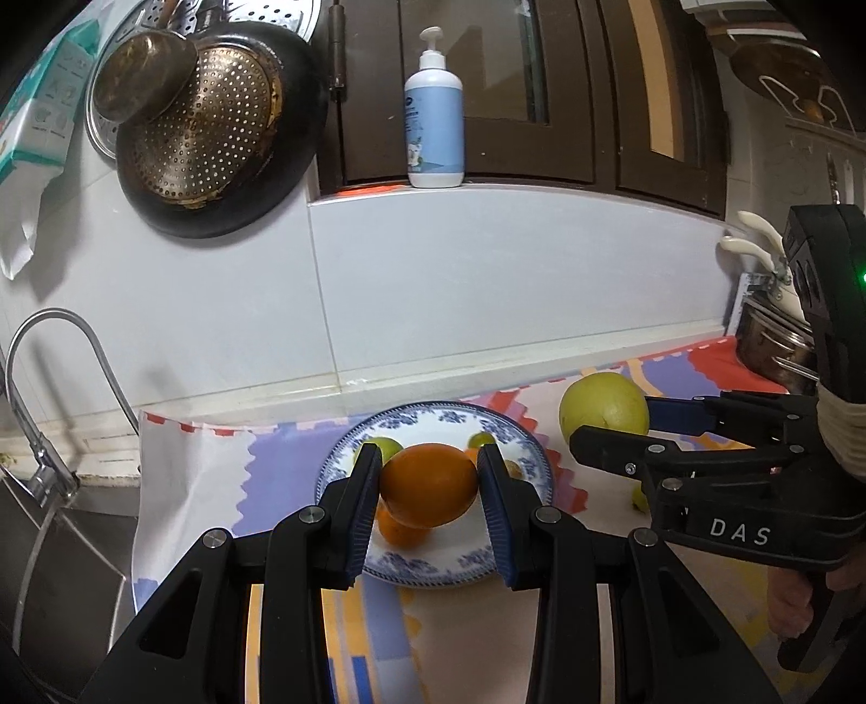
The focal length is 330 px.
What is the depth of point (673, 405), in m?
0.14
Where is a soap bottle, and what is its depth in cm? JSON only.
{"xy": [434, 91], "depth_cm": 23.8}
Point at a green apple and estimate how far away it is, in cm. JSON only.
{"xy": [605, 399], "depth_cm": 14.6}
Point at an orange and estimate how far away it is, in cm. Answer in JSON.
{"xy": [428, 485], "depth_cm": 10.4}
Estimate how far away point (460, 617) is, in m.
0.19
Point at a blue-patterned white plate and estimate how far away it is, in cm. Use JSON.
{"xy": [455, 553], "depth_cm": 22.8}
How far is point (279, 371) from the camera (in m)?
0.35
